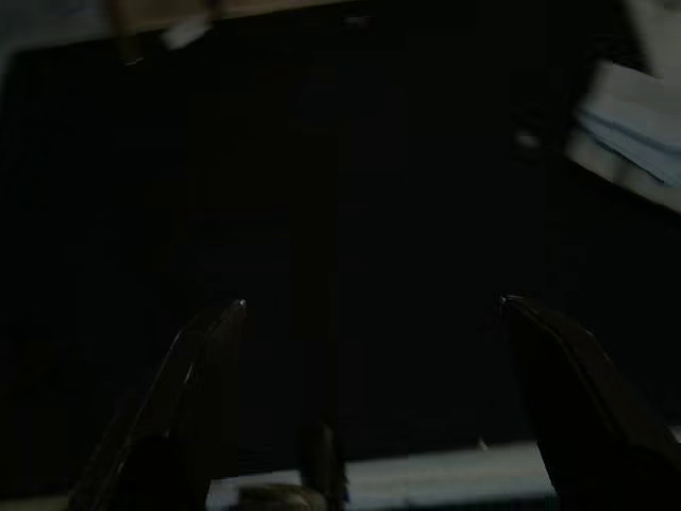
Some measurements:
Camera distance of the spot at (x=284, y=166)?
About 32.5 inches.
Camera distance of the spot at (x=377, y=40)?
About 35.3 inches.
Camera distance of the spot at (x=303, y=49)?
About 35.6 inches.
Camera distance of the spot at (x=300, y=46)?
About 35.7 inches.
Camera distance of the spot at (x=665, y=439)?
About 2.5 inches.
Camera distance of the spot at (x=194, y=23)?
About 37.3 inches.
